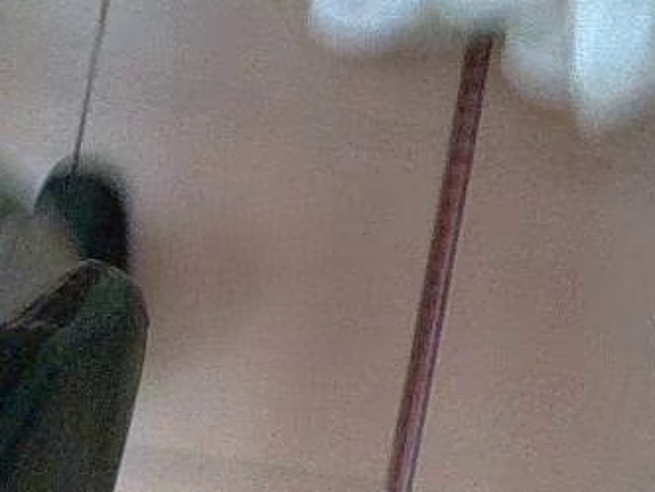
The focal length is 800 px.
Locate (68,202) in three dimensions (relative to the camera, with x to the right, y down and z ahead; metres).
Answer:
(-0.193, -0.032, 0.590)

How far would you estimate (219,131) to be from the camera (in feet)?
2.02

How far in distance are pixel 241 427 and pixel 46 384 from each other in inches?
22.39

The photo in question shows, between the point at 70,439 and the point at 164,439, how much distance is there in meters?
0.57

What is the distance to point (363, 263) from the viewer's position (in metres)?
0.63

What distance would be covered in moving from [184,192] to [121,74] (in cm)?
10.1

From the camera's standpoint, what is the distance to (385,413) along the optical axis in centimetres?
63.3

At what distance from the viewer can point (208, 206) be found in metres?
0.61

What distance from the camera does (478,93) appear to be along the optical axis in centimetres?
62.5

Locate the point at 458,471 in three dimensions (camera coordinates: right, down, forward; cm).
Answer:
(10.6, 18.3, 64.0)

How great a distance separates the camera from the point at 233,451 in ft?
2.04

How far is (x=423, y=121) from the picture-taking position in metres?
0.63

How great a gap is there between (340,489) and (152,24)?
392 millimetres

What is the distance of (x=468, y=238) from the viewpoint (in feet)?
2.07

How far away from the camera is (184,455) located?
61.8cm

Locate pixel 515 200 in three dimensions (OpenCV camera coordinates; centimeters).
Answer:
(15.0, -3.6, 63.4)

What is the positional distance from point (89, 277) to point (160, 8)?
55.2 centimetres

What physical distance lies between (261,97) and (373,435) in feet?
0.92
